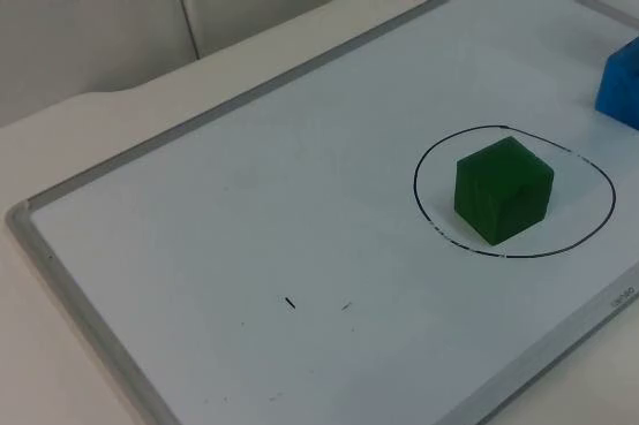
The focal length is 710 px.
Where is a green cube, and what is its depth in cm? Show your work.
Pixel: (503, 183)
Opposite edges: (458, 213), (546, 165)
Apparent size = √((546 − 458)² + (213 − 165)²) = 100 px
Physical size ≈ 7.3 cm
Distance = focal length × physical size ÷ apparent size = 710 × 7.3 ÷ 100 = 51.8 cm
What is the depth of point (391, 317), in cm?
48.8
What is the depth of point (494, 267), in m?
0.51
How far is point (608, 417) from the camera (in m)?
0.43
